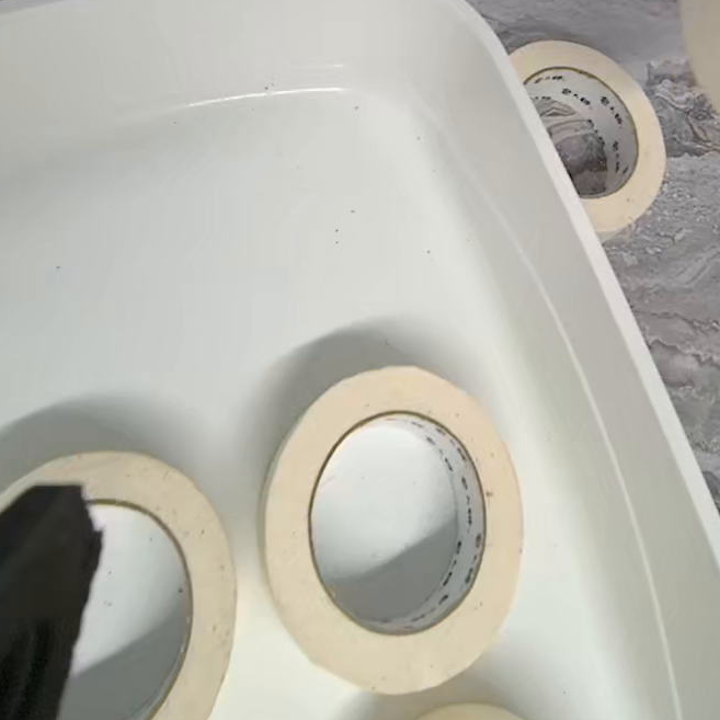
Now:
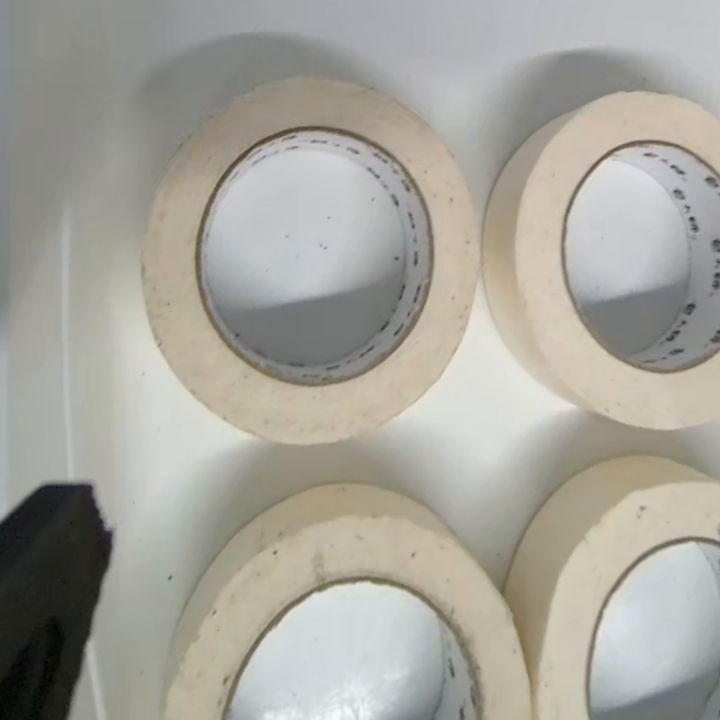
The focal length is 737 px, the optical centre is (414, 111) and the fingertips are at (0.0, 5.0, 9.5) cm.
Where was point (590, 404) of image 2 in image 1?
[365, 684]
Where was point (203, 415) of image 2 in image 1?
out of view
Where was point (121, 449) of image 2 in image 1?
out of view
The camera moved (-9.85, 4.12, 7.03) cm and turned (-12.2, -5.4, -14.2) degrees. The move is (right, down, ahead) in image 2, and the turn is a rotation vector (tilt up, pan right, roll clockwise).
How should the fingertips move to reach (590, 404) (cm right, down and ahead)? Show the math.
Match in image 1: (365, 684)
Lens distortion: small
With the camera's turn undone = (365, 684) rotated by (12.2, 5.4, 14.2) degrees = (333, 446)
Shift in x = 333 - 590 = -257 px
Pixels from centre = 333 - 414 = -81 px
Depth = (focal length * move right - pixels from centre * move ahead) / shift = (737 * (-9.85) - (-81) * 7.03) / (-257) = (-7259.45 - (-569.43)) / (-257) = -6690.02 / (-257) = 26.0 cm
Right of the camera: about 6.2 cm
Down from the camera: about 9.7 cm
From the fingertips = (right, down, depth) - fingertips = (6.2, 9.7, 26.0) - (0.0, 5.0, 9.5) = (6.2, 4.7, 16.5) cm
If I closed now, would that point be between the fingertips? no
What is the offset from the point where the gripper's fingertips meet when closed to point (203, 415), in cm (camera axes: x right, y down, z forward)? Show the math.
Match in image 1: out of view, so can't triangulate
Depth by eye: about 26.4 cm
Right of the camera: about -7.6 cm
Down from the camera: about 10.2 cm
From the fingertips = (right, down, depth) - fingertips = (-7.6, 10.2, 26.4) - (0.0, 5.0, 9.5) = (-7.6, 5.2, 16.9) cm
If I closed now, would that point be between the fingertips? no
